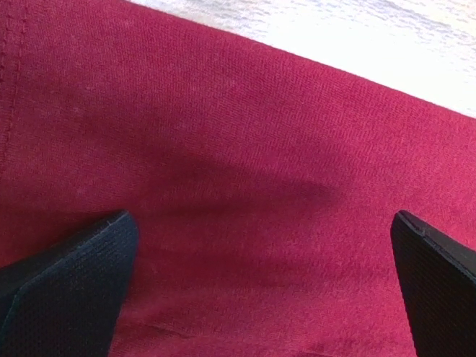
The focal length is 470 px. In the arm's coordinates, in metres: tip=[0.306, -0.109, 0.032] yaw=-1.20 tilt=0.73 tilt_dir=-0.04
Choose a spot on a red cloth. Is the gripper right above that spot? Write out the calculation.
Red cloth: pixel (251, 136)
Where the gripper would land: (248, 208)
Gap right in the image ≈ 0.000 m
Gap up in the image ≈ 0.026 m
Image right, in the arm's axes = (cos(yaw), sin(yaw)) = (cos(-1.20), sin(-1.20)) = (0.362, -0.932)
Image up, in the arm's axes = (-sin(yaw), cos(yaw)) = (0.932, 0.362)
Move = gap right * image right + gap up * image up = 0.000 * (0.362, -0.932) + 0.026 * (0.932, 0.362) = (0.024, 0.009) m
Goal = tip + move = (0.306, -0.109) + (0.024, 0.009) = (0.330, -0.100) m
Distance to move = sqrt(0.024^2 + 0.009^2) = 0.026 m
Lined up (within 0.02 m)? 0.026 >= 0.02, so no
